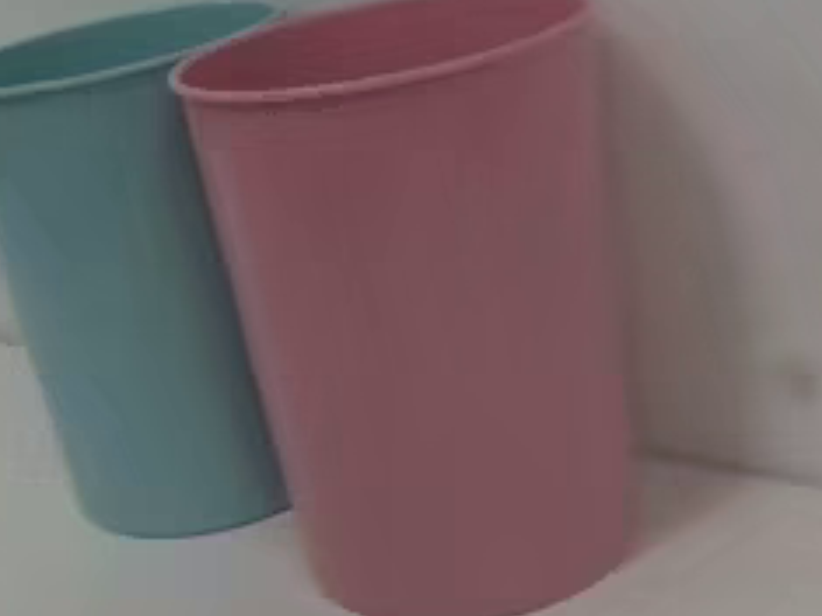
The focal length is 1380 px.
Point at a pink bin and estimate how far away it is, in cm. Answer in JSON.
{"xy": [417, 246], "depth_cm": 48.1}
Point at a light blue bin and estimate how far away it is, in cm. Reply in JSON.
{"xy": [85, 183], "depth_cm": 57.5}
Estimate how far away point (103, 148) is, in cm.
56.9
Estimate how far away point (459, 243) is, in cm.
48.3
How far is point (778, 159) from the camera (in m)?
0.548
